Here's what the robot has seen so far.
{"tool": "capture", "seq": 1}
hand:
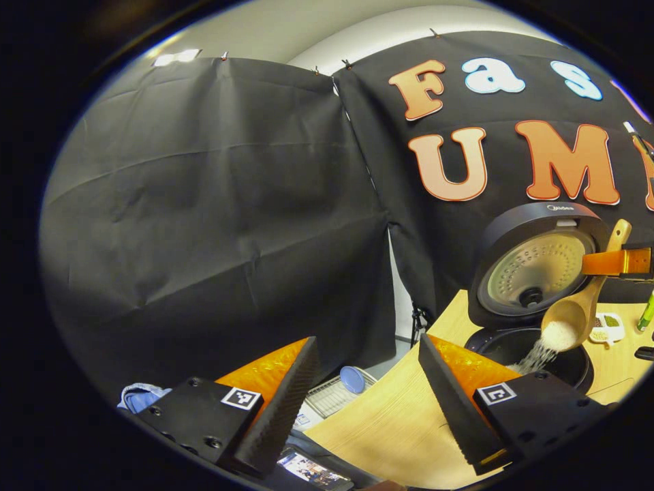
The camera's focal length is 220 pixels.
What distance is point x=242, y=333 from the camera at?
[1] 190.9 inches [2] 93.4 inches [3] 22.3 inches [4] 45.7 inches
3
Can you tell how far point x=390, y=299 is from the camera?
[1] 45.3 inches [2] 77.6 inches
1
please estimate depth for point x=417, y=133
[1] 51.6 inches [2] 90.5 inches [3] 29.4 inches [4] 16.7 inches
3
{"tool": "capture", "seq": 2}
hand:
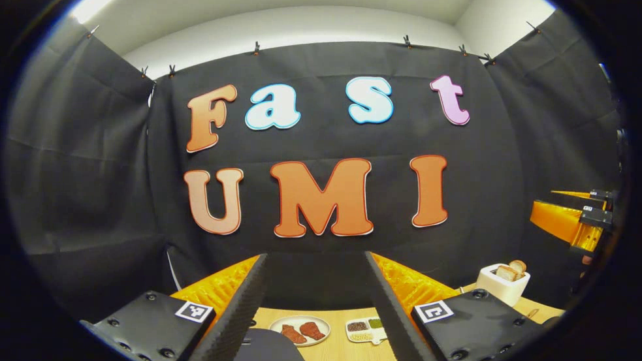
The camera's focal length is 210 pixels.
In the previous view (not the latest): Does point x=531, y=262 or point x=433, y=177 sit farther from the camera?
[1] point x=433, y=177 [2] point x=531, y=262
1
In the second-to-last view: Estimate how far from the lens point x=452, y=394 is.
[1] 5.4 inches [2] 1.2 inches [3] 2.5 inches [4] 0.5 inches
3
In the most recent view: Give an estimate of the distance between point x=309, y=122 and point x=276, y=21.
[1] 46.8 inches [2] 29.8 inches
2
